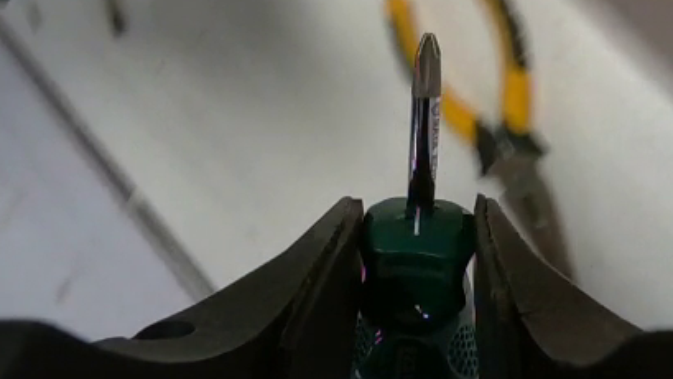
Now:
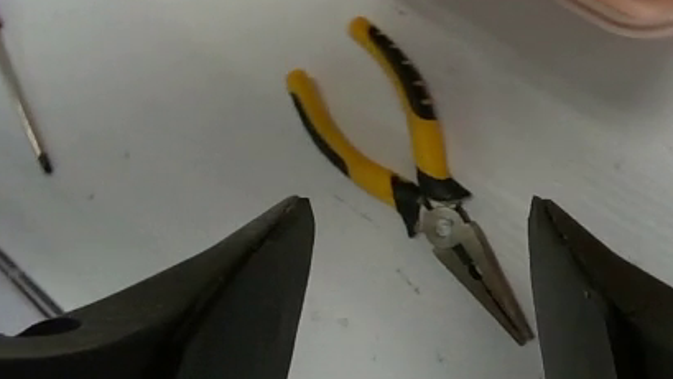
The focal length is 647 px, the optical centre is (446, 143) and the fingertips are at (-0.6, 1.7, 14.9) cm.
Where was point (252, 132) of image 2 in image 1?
[339, 40]
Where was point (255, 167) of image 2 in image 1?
[336, 75]
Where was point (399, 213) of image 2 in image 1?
[478, 151]
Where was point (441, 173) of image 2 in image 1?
[524, 127]
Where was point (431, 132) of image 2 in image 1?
[523, 85]
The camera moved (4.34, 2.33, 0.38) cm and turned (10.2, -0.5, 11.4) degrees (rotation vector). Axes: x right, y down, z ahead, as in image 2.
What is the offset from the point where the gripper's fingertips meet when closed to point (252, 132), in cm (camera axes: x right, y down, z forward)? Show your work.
In image 1: (339, 40)
Lens distortion: small
Without the rotation = (339, 40) rotated by (-10.2, 0.5, -11.4) degrees = (339, 178)
Shift in x = 339 − 252 = 87 px
Pixels from centre = 339 − 446 = -107 px
Depth = (focal length × move right − pixels from centre × move ahead) ÷ shift = (647 × 4.34 − (-107) × 0.38) ÷ 87 = (2807.98 − (-40.66)) ÷ 87 = 2848.64 ÷ 87 = 32.7 cm
Right of the camera = (x − centre x) × depth ÷ focal length = (252 − 446) × 32.7 ÷ 647 = -9.8 cm
Down from the camera = (y − centre y) × depth ÷ focal length = (132 − 143) × 32.7 ÷ 647 = -0.6 cm
Offset = (right, down, depth) − fingertips = (-9.8, -0.6, 32.7) − (-0.6, 1.7, 14.9) = (-9.2, -2.3, 17.8) cm
Between the fingers? no
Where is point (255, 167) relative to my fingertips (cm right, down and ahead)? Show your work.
In image 1: (336, 75)
Lens distortion: small
Without the rotation = (336, 75) rotated by (-10.2, 0.5, -11.4) degrees = (342, 212)
Shift in x = 342 − 255 = 87 px
Pixels from centre = 342 − 446 = -104 px
Depth = (focal length × move right − pixels from centre × move ahead) ÷ shift = (647 × 4.34 − (-104) × 0.38) ÷ 87 = (2807.98 − (-39.52)) ÷ 87 = 2847.5 ÷ 87 = 32.7 cm
Right of the camera = (x − centre x) × depth ÷ focal length = (255 − 446) × 32.7 ÷ 647 = -9.7 cm
Down from the camera = (y − centre y) × depth ÷ focal length = (167 − 143) × 32.7 ÷ 647 = 1.2 cm
Offset = (right, down, depth) − fingertips = (-9.7, 1.2, 32.7) − (-0.6, 1.7, 14.9) = (-9.1, -0.5, 17.8) cm
Between the fingers? no
